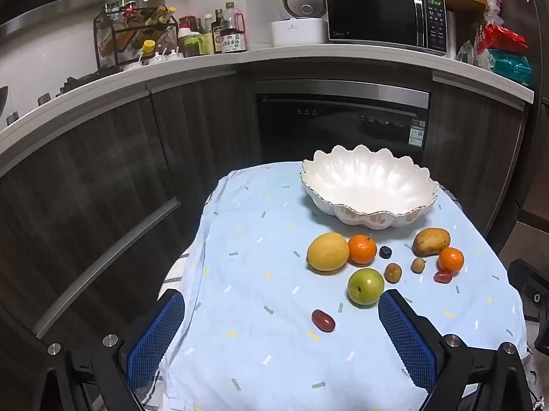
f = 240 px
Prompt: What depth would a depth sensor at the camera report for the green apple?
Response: Approx. 27.2 centimetres

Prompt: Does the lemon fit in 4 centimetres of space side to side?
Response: No

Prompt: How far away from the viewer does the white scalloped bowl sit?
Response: Approx. 50.4 centimetres

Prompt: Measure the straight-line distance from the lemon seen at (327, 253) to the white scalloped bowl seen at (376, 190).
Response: Approx. 26.8 centimetres

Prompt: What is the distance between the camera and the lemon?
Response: Approx. 31.8 centimetres

